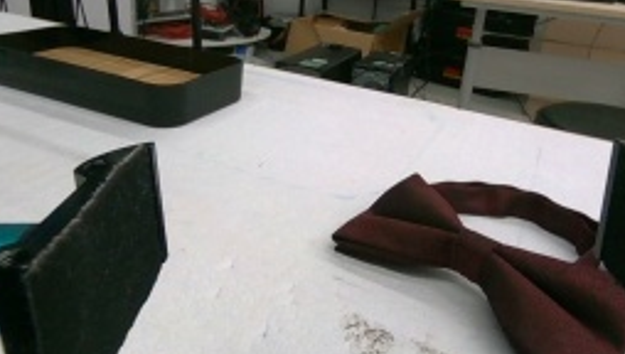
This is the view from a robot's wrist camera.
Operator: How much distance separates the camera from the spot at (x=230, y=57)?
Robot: 42.5 cm.
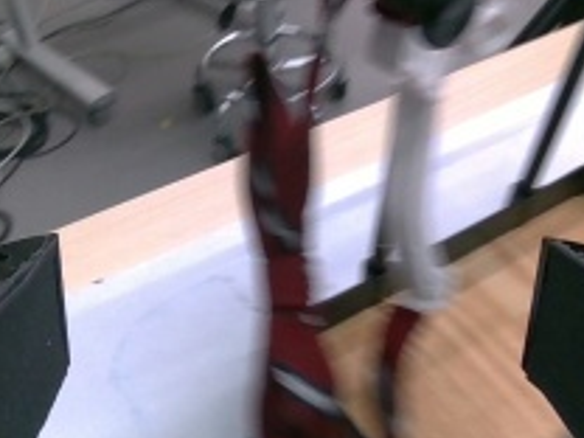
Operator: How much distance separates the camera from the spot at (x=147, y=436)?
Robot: 24.7 cm.
